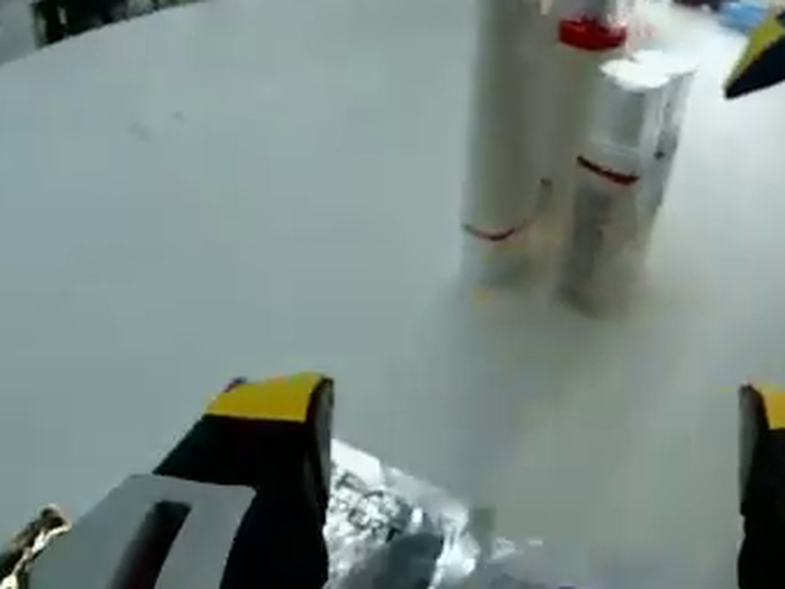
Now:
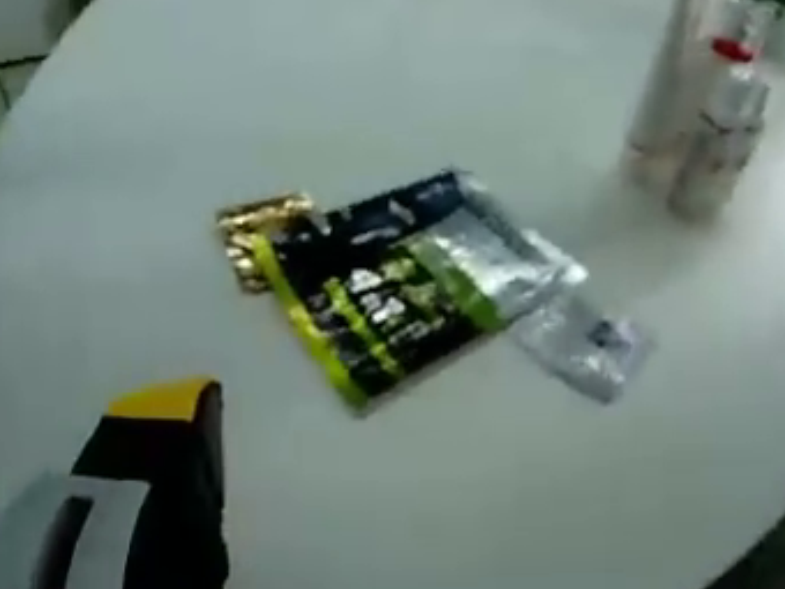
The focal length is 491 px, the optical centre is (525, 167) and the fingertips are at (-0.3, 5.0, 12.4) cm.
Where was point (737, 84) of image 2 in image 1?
[624, 95]
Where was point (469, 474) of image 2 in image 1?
out of view
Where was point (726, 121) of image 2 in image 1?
[624, 163]
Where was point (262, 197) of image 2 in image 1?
[33, 513]
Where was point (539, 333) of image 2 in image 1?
out of view
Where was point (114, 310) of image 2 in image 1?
out of view
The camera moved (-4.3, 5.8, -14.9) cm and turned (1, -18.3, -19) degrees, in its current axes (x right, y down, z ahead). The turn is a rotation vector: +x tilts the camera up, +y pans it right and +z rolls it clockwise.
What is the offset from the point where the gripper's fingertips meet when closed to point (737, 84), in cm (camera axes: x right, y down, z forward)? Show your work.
Match in image 1: (624, 95)
Lens distortion: too large to triangulate
Depth ≈ 31.8 cm
Right of the camera ≈ 14.9 cm
Down from the camera ≈ -5.8 cm
Offset = (right, down, depth) − fingertips = (14.9, -5.8, 31.8) − (-0.3, 5.0, 12.4) = (15.2, -10.8, 19.4) cm
Would the fingertips close on that exact spot? no
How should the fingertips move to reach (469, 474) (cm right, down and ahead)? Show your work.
Match in image 1: out of view, so can't triangulate
Depth ≈ 17.5 cm
Right of the camera ≈ -2.3 cm
Down from the camera ≈ 12.8 cm
Offset = (right, down, depth) − fingertips = (-2.3, 12.8, 17.5) − (-0.3, 5.0, 12.4) = (-2.0, 7.8, 5.1) cm
Would the fingertips close on that exact spot? no
